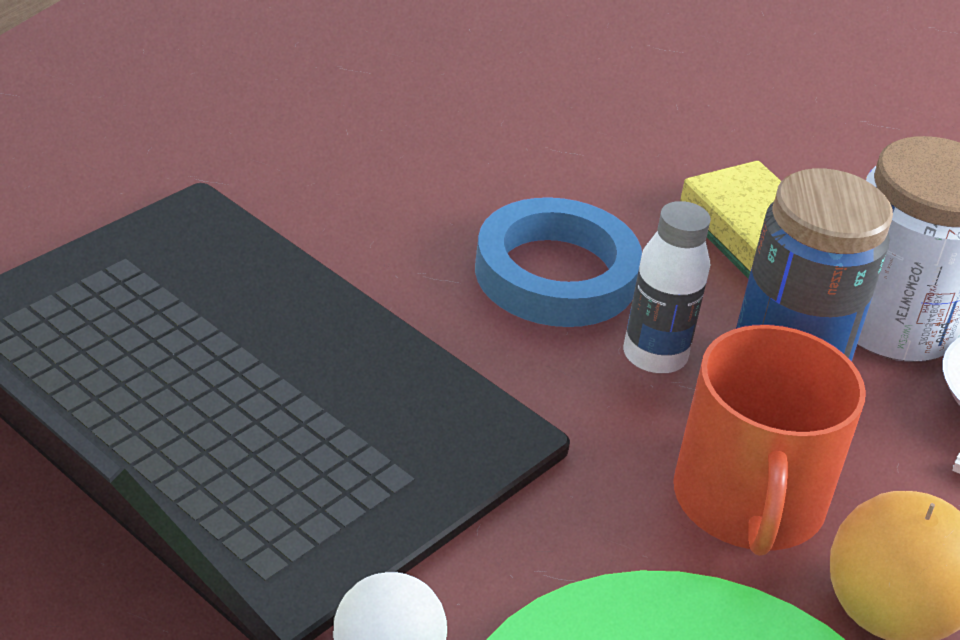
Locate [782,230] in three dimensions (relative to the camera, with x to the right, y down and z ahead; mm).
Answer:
(174, -52, 930)

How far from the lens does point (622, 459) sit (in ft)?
3.149

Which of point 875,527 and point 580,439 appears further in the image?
point 580,439

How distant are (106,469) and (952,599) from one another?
44.0 centimetres

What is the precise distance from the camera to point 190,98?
1.213 metres

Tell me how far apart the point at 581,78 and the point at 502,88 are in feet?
0.224

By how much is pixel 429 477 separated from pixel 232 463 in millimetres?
111

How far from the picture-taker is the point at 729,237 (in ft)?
3.653

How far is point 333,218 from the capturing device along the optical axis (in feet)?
3.659

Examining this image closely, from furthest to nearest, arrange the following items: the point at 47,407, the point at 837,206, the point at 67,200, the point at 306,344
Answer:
the point at 67,200
the point at 306,344
the point at 837,206
the point at 47,407

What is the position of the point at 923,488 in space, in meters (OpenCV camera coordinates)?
(0.265, 0.101, 0.965)

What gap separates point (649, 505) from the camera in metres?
0.933

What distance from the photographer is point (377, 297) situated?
105.4 cm

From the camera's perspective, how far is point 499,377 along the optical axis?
100.5cm

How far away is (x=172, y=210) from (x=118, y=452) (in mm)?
232

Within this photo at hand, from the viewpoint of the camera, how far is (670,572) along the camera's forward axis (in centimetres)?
87.4

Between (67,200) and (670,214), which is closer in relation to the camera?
(670,214)

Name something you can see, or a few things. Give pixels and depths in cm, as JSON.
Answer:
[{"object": "bottle", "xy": [669, 290], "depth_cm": 98.1}]
